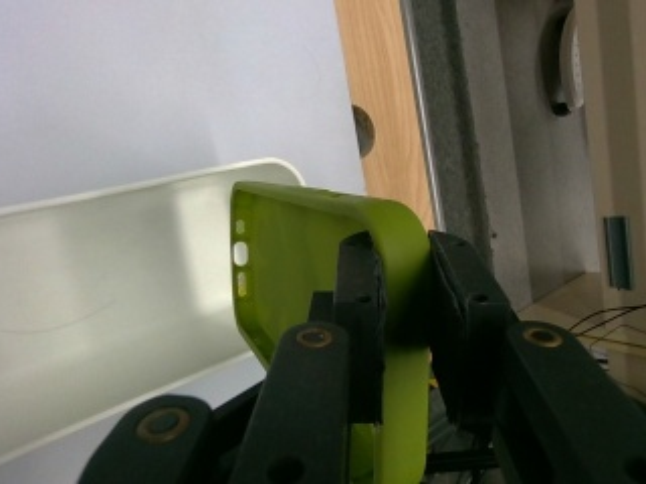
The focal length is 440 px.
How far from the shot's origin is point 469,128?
140.3 centimetres

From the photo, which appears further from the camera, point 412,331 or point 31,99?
point 31,99

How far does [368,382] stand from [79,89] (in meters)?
0.271

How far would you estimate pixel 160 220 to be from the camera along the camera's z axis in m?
0.294

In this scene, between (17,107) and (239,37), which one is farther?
(239,37)

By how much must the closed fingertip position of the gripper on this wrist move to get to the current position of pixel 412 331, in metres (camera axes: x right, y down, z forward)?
(0.000, 0.012, -0.020)

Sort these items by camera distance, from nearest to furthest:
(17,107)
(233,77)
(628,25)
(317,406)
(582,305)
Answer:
(317,406), (17,107), (233,77), (628,25), (582,305)

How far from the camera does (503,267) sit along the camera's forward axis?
1.502 meters

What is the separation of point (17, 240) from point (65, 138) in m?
0.064

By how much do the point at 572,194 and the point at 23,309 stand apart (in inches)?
76.30

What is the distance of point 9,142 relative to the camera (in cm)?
25.4

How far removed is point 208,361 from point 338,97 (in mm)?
238

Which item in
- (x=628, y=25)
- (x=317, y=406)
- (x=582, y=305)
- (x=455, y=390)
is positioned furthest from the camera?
(x=582, y=305)

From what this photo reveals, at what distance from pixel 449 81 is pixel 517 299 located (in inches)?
31.87

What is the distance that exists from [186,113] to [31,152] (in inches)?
3.60

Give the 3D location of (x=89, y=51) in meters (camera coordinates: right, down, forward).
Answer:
(-0.138, -0.114, 0.273)

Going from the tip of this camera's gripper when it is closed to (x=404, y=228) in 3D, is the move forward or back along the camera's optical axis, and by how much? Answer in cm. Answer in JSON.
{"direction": "back", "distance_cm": 1.8}

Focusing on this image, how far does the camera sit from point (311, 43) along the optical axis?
0.355m

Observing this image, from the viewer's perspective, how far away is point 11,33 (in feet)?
0.832

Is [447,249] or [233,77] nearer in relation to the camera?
[447,249]

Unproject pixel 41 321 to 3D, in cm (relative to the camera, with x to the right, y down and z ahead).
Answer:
(-15.8, 4.5, 26.2)

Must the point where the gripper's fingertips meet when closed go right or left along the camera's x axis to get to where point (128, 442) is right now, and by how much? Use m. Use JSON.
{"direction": "left", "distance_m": 0.042}

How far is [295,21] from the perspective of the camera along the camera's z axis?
346mm

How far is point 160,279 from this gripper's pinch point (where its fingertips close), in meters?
0.222

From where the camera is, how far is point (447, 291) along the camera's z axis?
81 mm

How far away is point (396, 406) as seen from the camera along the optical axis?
0.092 metres

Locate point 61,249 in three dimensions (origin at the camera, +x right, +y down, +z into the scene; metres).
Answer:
(-0.150, 0.004, 0.266)
